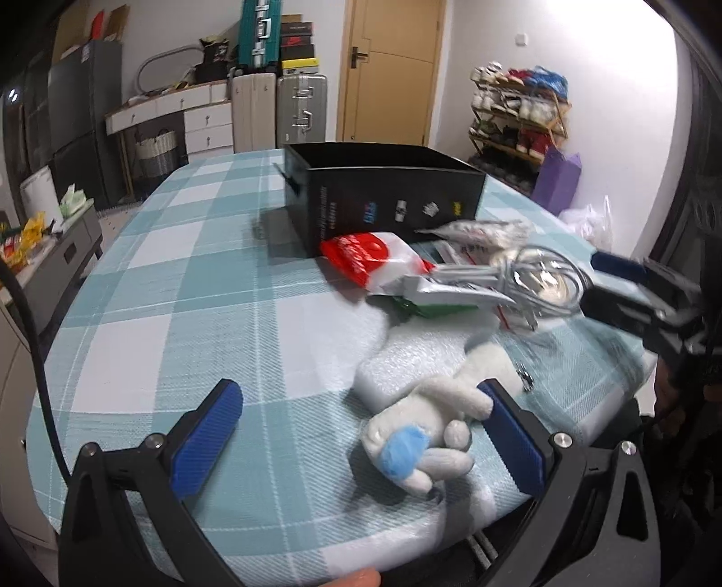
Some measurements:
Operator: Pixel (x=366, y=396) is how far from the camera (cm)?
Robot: approximately 12.1 cm
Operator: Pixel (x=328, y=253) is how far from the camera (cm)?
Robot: approximately 19.7 cm
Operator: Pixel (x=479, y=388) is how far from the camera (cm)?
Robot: approximately 10.3 cm
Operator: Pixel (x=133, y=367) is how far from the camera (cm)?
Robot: approximately 12.4 cm
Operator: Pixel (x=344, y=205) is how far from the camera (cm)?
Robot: approximately 19.9 cm
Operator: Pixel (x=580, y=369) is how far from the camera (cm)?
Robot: approximately 15.1 cm
